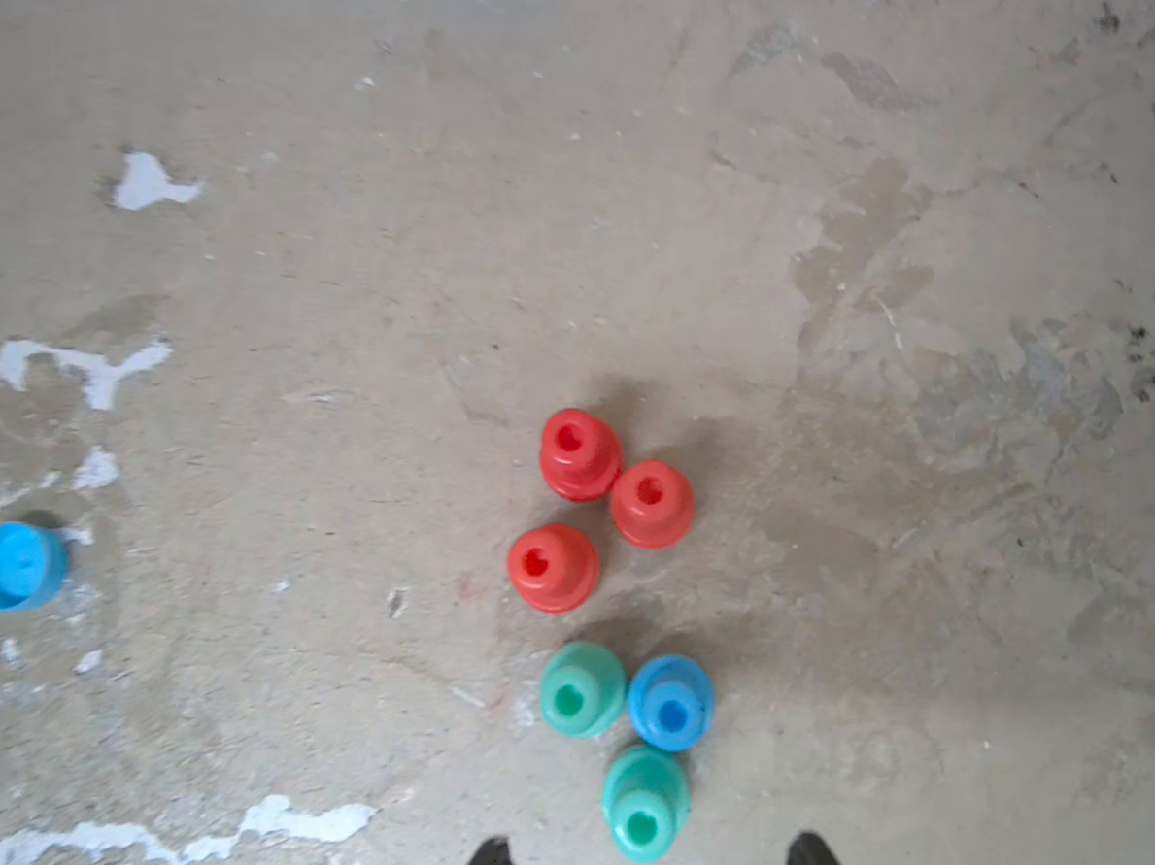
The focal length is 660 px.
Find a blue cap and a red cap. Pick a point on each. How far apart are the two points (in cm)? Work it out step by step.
Blue cap: pixel (18, 558), depth ≈ 21.1 cm
Red cap: pixel (653, 497), depth ≈ 18.8 cm
Offset in the image plane ≈ 20.5 cm
Depth offset = 21.1 - 18.8 = 2.3 cm
Distance = sqrt(offset in the image plane^2 + depth offset^2) = sqrt(20.5^2 + 2.3^2) = 20.6 cm
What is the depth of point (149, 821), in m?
0.20
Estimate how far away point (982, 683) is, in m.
0.21
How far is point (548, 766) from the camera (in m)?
0.20
